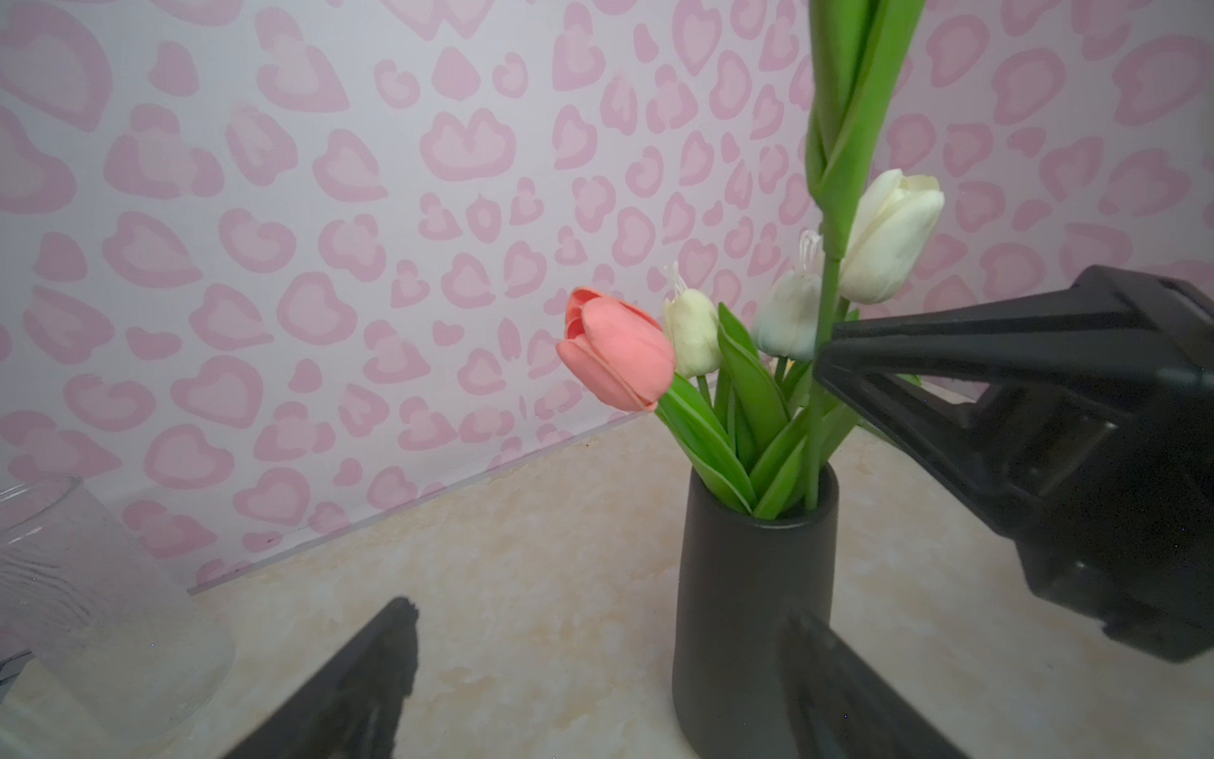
**Question:** I need the width of the pink tulip at (617,351). Use centimeters. Reply in plain English.
**Answer:** From the image, the width of the pink tulip at (617,351) is estimated at 4.1 cm.

**Question:** Let me know the depth of the dark vase at (752,565). Use centimeters. Reply in plain English.
**Answer:** The depth of the dark vase at (752,565) is 20.0 cm.

**Question:** Depth reading at the pink tulip at (617,351) (centimeters)? Reply in plain English.
**Answer:** The pink tulip at (617,351) has a depth from the camera of 14.4 cm.

